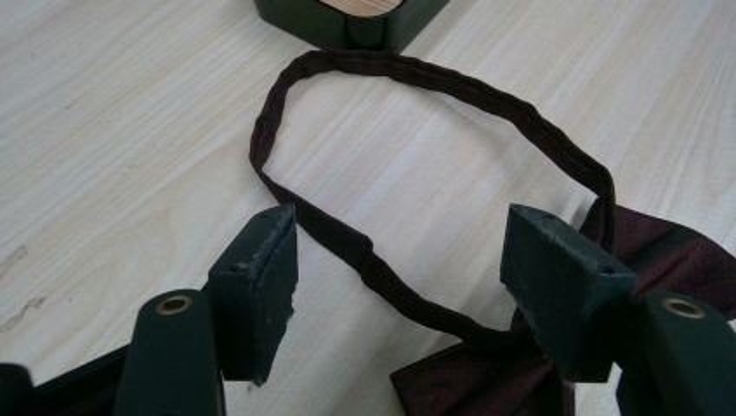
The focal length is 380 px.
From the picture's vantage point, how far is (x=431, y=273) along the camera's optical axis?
149 millimetres

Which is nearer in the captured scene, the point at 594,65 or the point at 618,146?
the point at 618,146

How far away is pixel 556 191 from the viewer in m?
0.16

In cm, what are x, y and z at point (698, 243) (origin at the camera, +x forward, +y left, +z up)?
(12.9, -11.4, -1.2)

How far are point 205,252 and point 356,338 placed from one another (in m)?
0.07

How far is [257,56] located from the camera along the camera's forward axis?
20.4 cm

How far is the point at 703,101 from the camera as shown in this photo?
17.9cm

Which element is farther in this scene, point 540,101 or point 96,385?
point 540,101

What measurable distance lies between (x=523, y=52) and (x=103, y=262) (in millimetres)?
224

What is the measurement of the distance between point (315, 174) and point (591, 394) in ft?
0.44

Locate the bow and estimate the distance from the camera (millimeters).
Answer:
[660,241], 133 millimeters

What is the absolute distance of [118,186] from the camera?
0.566 ft

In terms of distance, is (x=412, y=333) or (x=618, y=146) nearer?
(x=412, y=333)

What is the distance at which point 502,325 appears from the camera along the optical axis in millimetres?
140

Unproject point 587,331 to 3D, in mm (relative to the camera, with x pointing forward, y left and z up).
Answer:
(69, -41, -23)

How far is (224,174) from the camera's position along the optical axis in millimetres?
173

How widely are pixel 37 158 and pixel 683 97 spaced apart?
31.4cm

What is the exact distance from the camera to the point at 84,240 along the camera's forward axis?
0.530 ft
